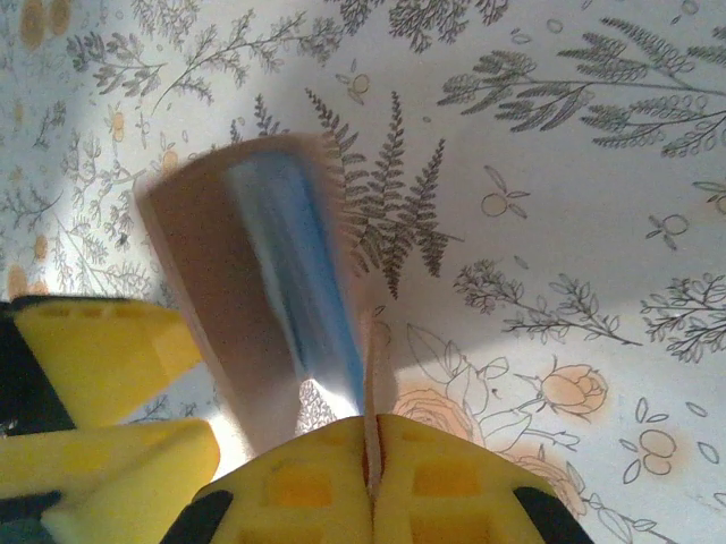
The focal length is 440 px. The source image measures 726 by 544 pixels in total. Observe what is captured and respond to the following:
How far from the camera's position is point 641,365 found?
0.130 metres

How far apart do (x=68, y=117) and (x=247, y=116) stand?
174mm

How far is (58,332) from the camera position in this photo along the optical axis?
0.157 metres

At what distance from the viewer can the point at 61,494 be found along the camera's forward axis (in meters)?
0.087

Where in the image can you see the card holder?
(214, 283)

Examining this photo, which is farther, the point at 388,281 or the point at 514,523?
the point at 388,281

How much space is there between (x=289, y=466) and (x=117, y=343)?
12.5cm

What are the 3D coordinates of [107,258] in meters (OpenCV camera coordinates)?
(-0.166, -0.008, 0.281)

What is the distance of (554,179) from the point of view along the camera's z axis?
0.140m

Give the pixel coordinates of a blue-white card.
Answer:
(289,266)

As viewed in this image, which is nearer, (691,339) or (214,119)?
(691,339)

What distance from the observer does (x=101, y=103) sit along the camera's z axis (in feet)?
0.903

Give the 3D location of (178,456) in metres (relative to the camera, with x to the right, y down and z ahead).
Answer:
(-0.045, 0.044, 0.105)

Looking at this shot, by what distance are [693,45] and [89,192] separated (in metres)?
0.320

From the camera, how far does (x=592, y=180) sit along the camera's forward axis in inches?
5.29

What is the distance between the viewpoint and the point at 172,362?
0.175 m

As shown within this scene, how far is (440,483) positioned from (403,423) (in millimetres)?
15

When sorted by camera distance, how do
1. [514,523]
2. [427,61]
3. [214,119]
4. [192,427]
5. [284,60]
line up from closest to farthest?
[514,523] → [192,427] → [427,61] → [284,60] → [214,119]

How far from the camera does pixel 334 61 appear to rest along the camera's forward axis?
0.182m
